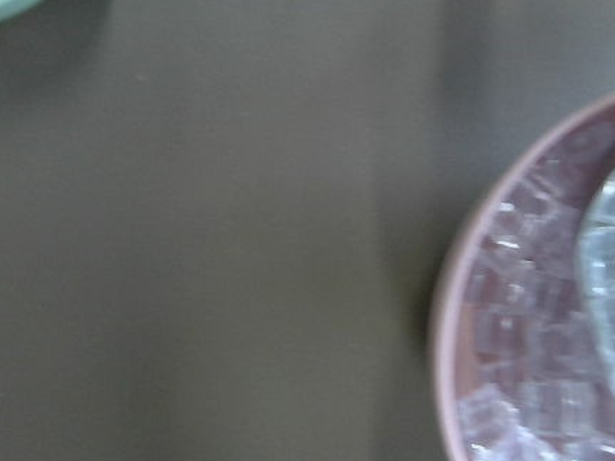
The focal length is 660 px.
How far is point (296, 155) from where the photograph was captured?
31.3cm

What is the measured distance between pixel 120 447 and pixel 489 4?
27.5 centimetres

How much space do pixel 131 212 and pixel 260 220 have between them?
2.33 inches

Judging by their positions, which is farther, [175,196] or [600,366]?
[175,196]

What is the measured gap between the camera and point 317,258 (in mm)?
313

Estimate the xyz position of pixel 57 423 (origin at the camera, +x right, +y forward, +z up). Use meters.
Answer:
(-0.113, 0.303, -0.087)

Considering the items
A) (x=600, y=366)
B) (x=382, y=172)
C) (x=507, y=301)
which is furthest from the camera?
(x=382, y=172)

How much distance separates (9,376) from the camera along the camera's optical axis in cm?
30.0

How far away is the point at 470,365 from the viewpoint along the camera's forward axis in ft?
0.98

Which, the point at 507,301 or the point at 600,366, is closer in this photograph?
the point at 600,366

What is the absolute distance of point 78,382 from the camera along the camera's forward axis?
30.4cm

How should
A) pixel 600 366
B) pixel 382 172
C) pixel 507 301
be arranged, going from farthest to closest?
pixel 382 172, pixel 507 301, pixel 600 366

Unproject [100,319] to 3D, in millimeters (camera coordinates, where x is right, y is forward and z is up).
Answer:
(-94, 304, -41)

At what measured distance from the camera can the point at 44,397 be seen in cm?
30.2

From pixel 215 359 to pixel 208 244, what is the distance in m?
0.05

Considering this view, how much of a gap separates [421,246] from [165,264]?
0.399 ft

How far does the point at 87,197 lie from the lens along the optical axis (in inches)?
11.96

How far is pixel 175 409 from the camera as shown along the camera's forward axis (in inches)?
12.11

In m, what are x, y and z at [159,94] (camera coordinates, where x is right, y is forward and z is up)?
(-0.068, 0.307, 0.063)

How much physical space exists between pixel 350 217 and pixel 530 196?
92mm

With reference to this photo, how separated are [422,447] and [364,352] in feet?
0.18

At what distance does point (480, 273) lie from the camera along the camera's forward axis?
0.954ft

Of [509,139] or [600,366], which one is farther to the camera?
[509,139]
